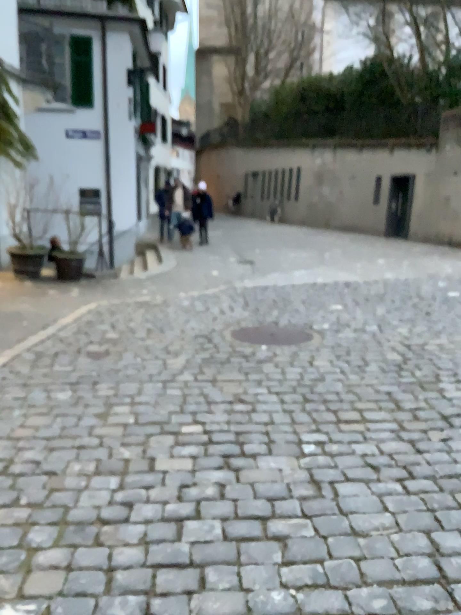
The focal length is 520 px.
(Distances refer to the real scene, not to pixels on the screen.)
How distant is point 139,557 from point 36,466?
853mm

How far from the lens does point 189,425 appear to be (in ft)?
9.50

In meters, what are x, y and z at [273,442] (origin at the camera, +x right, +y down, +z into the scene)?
(0.23, 0.74, 2.71)

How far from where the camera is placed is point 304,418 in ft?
9.83

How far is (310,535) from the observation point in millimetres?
1955

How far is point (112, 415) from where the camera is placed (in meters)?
3.00

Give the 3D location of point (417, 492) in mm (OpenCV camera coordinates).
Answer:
(812, 826, 2230)

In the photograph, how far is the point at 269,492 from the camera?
224 centimetres

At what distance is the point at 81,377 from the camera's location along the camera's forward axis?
363 centimetres

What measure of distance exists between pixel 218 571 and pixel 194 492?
0.48 meters

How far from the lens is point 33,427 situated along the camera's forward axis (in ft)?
9.28

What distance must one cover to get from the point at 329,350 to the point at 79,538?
279 cm

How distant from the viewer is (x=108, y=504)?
2.14m

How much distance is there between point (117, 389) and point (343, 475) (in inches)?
64.4

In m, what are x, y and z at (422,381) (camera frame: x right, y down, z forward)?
(1.32, 0.55, 3.53)

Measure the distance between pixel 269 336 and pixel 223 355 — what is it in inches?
28.9

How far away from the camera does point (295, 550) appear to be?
188 cm

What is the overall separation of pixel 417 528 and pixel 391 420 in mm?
979
